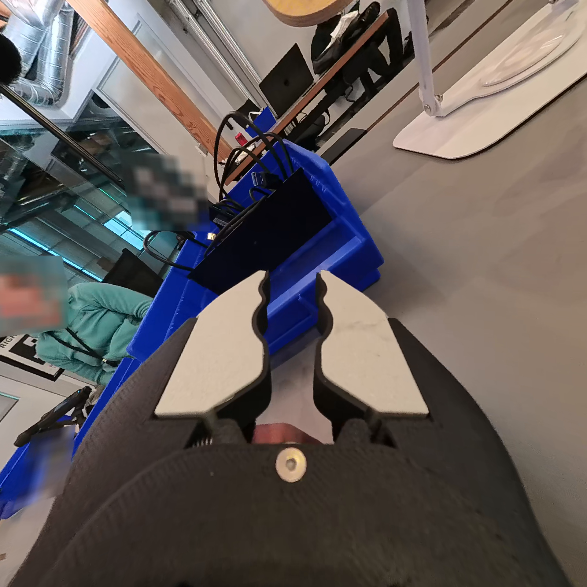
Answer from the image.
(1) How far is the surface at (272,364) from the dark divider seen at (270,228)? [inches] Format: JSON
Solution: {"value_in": 6.3}
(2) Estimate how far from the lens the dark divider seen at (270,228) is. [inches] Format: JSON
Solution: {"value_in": 11.8}
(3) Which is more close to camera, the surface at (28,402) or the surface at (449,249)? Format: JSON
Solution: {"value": "surface at (449,249)"}
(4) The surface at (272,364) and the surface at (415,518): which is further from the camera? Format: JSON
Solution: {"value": "surface at (272,364)"}
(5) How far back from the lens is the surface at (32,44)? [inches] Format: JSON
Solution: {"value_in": 89.4}
